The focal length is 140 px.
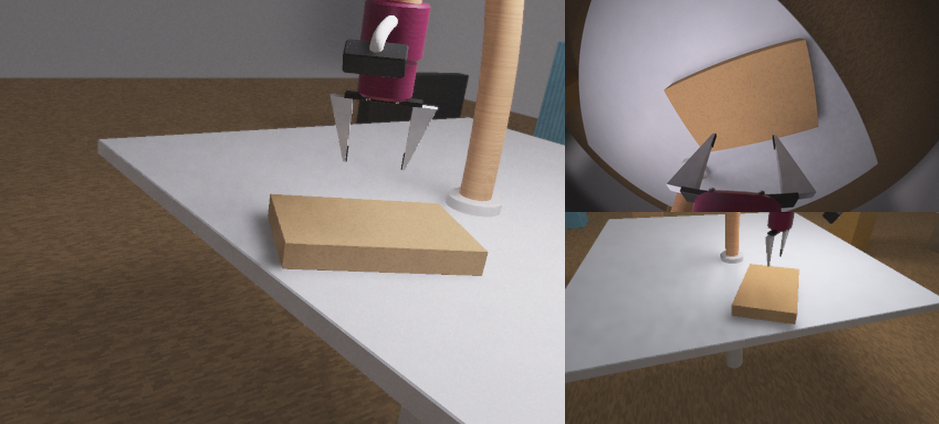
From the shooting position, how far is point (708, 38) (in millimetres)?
221

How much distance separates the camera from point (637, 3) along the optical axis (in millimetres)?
173

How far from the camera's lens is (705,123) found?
0.267 meters

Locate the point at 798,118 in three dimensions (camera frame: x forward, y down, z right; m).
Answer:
(0.255, 0.022, 0.084)

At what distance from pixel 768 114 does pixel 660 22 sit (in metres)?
0.267

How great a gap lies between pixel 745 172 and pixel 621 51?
0.465 m

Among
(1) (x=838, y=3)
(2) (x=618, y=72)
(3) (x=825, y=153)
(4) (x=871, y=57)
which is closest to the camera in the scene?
(2) (x=618, y=72)

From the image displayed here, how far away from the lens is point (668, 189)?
535mm

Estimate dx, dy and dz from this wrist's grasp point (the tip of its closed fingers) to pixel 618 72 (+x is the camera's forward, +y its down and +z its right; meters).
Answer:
(0.074, -0.119, -0.325)

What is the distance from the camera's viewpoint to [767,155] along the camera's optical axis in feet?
1.175

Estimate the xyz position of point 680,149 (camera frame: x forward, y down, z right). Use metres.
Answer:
(0.364, 0.122, -0.201)

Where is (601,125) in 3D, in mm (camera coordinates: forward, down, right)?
(351, 77, -600)

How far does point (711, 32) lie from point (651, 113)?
25.0 cm

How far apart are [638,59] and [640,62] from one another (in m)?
0.010

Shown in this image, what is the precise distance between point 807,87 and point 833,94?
8.8 cm

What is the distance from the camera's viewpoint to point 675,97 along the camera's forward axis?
9.48 inches

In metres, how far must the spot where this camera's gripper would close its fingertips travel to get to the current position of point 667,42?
0.219

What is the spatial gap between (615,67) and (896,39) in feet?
5.199

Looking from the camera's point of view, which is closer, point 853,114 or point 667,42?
point 667,42

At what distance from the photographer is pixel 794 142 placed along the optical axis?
1.096 feet

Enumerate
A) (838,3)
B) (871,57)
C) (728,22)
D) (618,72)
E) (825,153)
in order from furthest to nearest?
(871,57) > (838,3) > (825,153) > (618,72) > (728,22)

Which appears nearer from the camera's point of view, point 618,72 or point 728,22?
point 728,22

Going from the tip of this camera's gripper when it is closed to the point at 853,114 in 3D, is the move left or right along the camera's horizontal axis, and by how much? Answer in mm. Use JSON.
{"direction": "right", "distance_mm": 252}

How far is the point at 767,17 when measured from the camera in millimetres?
201

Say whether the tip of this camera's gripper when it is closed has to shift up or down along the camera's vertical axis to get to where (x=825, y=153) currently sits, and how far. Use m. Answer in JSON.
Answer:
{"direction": "down", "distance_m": 0.095}

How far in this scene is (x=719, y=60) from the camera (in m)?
0.241
